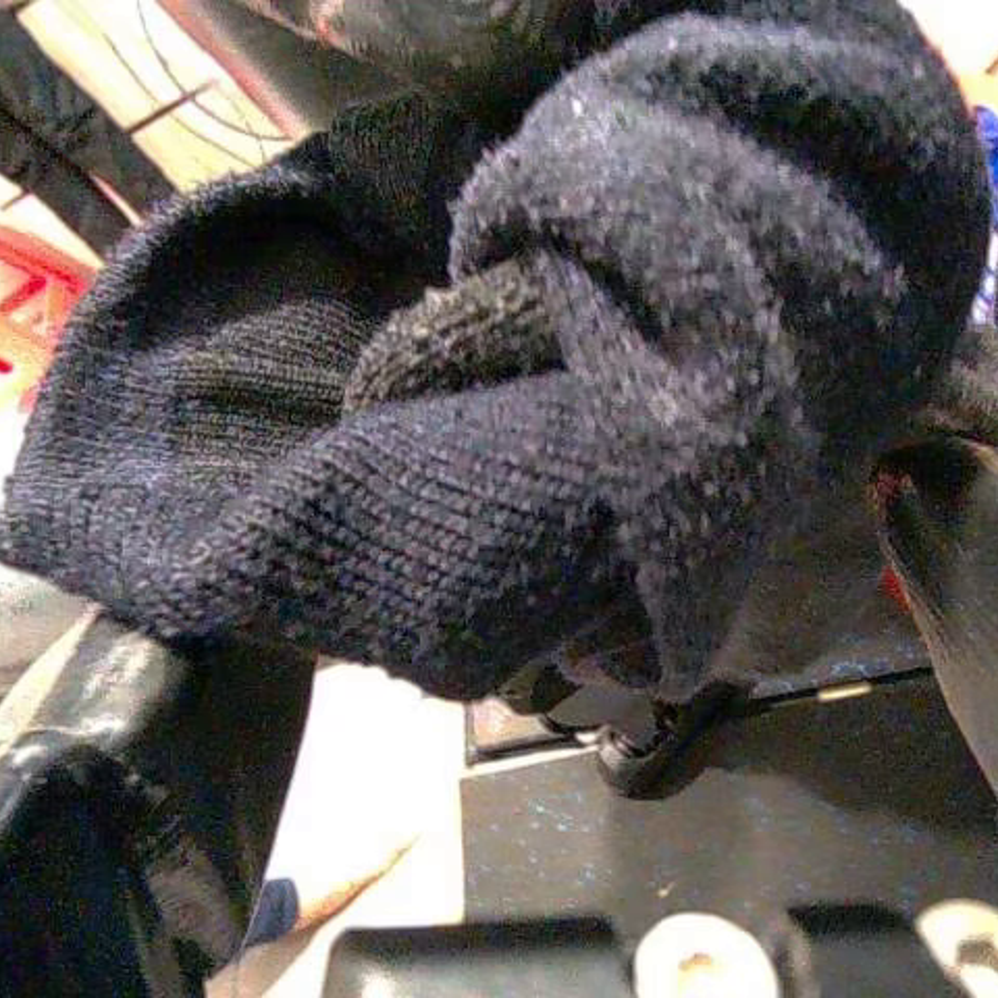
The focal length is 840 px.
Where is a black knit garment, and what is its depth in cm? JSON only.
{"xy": [710, 269], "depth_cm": 5.5}
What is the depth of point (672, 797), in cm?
69.9
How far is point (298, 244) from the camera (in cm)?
8.2
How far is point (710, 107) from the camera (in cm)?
6.0
